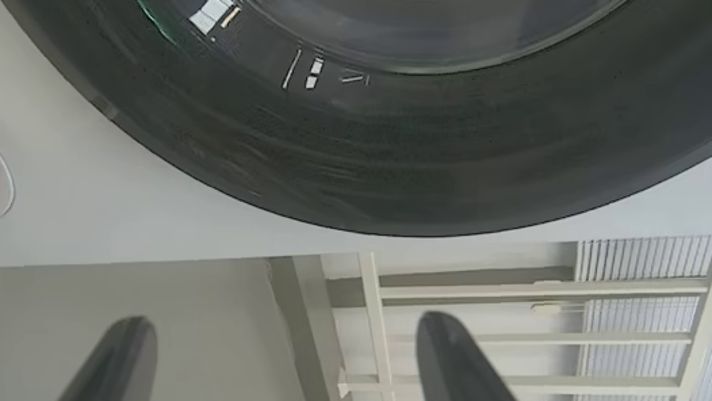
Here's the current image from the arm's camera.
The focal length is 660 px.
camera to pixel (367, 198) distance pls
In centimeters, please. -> 41.7 cm
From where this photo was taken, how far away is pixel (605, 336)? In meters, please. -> 1.797 m
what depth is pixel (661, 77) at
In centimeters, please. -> 37.4 cm
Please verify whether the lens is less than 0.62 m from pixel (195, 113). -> yes
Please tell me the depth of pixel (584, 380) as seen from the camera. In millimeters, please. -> 1969 mm
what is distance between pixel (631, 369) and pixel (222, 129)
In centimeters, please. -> 185.5 cm
